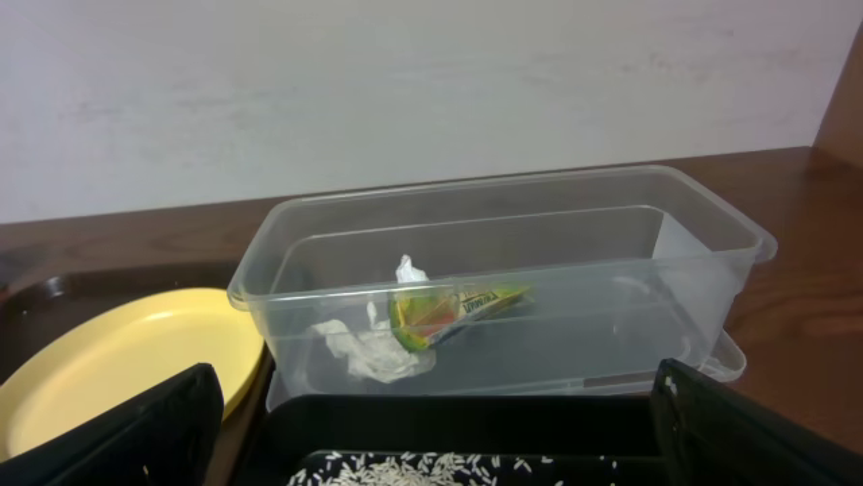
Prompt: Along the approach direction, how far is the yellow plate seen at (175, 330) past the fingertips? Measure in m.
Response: Close to 0.241 m.

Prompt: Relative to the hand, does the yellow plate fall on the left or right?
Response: Easy: left.

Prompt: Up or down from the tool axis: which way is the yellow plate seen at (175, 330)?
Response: The gripper should go down.

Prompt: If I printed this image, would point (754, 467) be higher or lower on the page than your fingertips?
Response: Point (754, 467) is lower in the image.

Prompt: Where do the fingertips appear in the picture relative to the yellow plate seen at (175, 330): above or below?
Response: The fingertips appear below the yellow plate seen at (175, 330) in the picture.

